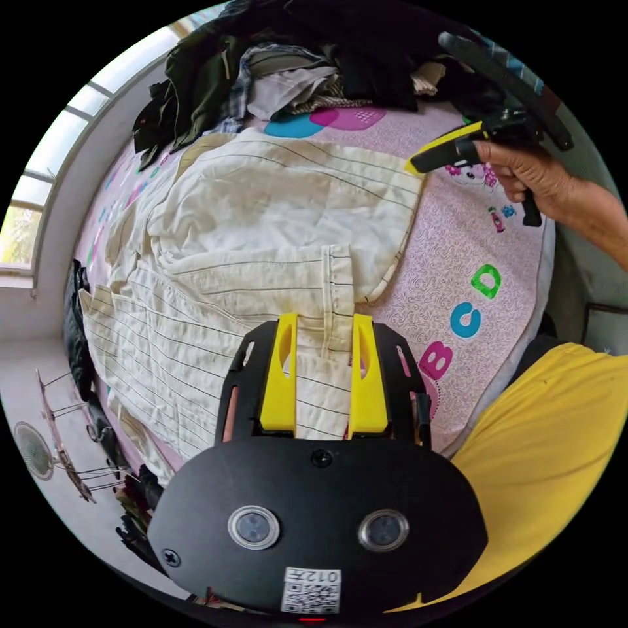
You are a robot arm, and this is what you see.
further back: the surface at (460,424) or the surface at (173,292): The surface at (173,292).
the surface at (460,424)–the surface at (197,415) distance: 13.5 in.
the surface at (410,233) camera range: 7.3 in.
